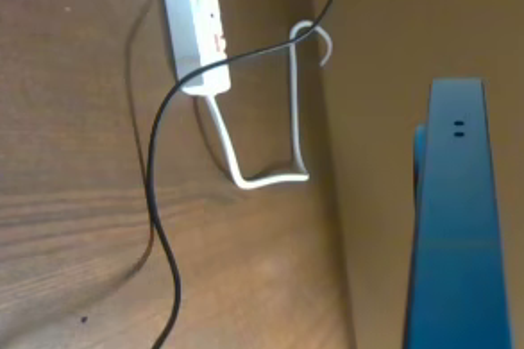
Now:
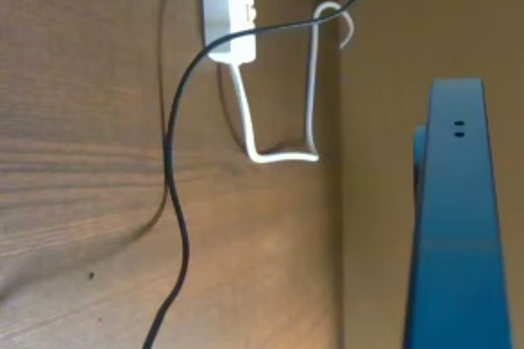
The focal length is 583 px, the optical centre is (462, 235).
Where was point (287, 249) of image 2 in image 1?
[286, 271]
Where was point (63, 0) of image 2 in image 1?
[25, 55]
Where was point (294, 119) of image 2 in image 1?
[280, 140]
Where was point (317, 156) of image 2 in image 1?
[308, 175]
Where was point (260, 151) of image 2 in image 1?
[246, 177]
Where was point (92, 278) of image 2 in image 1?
[84, 322]
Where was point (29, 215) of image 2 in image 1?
[13, 269]
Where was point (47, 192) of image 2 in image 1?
[29, 244]
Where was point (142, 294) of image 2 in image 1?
[138, 332]
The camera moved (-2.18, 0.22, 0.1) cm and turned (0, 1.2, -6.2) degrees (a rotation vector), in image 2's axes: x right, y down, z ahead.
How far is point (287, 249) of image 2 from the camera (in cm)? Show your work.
In image 1: (286, 271)
Lens distortion: small
With the camera's turn undone = (286, 271) rotated by (0, -1.2, 6.2) degrees = (270, 251)
Disparity in x = 270 - 287 = -17 px
Pixels from centre = 270 - 462 = -192 px
Depth = (focal length * move right - pixels from centre * move ahead) / disparity = (583 * (-2.18) - (-192) * 0.1) / (-17) = (-1270.94 - (-19.2)) / (-17) = -1251.74 / (-17) = 73.6 cm
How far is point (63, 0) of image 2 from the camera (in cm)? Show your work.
In image 1: (25, 55)
Lens distortion: too large to triangulate
Estimated depth ~ 34.0 cm
